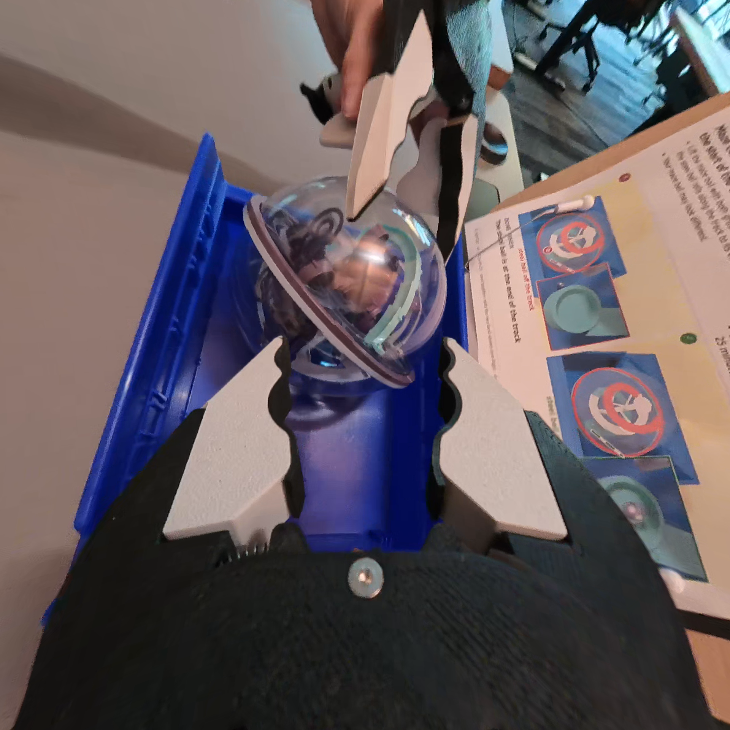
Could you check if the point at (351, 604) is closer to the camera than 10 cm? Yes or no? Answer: Yes
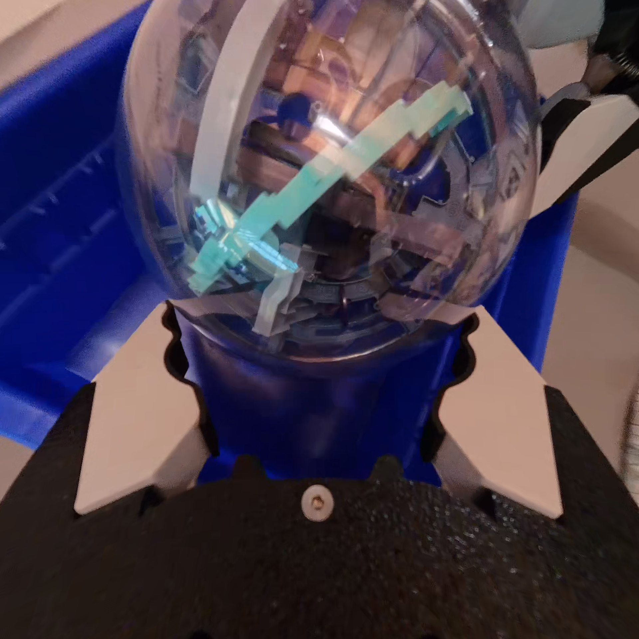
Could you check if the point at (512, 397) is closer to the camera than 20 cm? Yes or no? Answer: Yes
